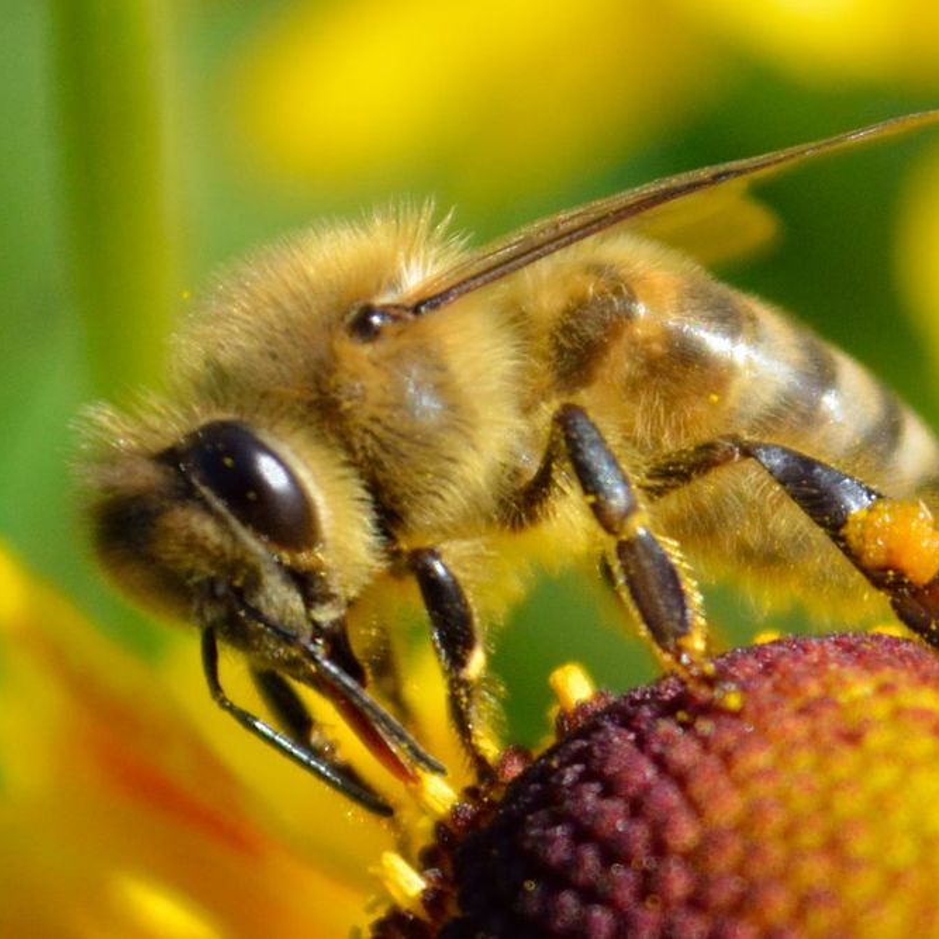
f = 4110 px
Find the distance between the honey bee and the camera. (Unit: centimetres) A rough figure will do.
About 6 cm
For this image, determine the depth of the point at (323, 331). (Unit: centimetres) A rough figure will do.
About 6 cm
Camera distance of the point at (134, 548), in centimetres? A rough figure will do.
About 6 cm
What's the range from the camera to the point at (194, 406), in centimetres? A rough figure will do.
About 6 cm
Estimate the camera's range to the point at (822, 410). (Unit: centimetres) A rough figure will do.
About 6 cm
